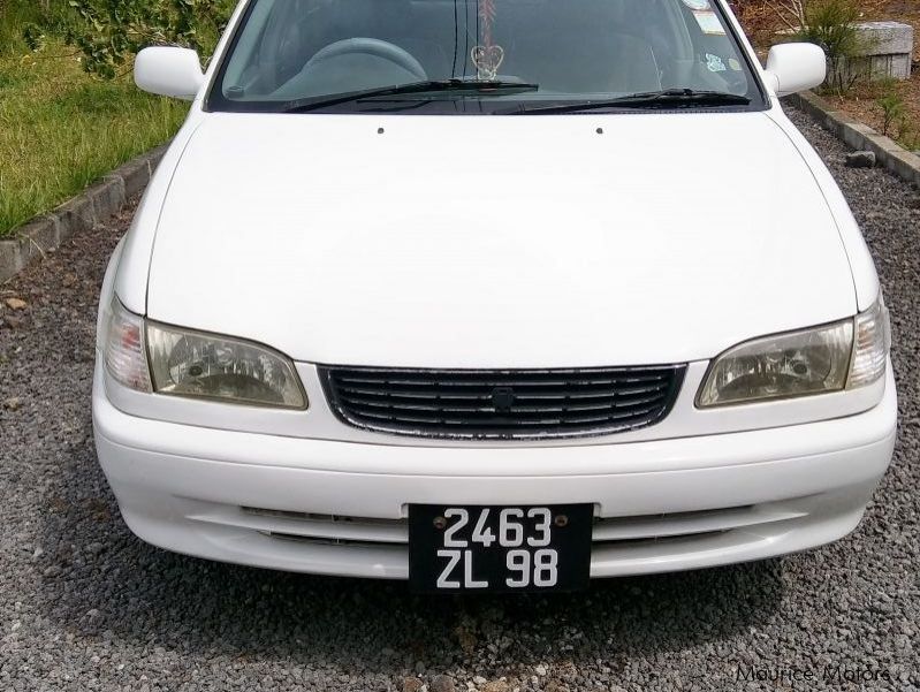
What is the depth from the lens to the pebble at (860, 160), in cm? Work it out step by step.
Opposite edges: (844, 159), (876, 159)
True size across the line of sight: about 19.2 cm
Size in the image = 876 - 844 = 32 px
Focal length: about 1080 px
Distance = focal length * true size / size in the image = 1080 * 19.2 / 32 = 648.0 cm
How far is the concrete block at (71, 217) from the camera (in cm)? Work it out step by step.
Opposite edges: (56, 227), (92, 207)
True size across the line of sight: about 20.6 cm
Size in the image = sqrt((92 - 56)^2 + (227 - 207)^2) = 41 px
Distance = focal length * true size / size in the image = 1080 * 20.6 / 41 = 542.6 cm
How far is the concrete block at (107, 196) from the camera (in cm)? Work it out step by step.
Opposite edges: (87, 214), (125, 190)
True size across the line of sight: about 23.3 cm
Size in the image = sqrt((125 - 87)^2 + (214 - 190)^2) = 45 px
Distance = focal length * true size / size in the image = 1080 * 23.3 / 45 = 559.2 cm
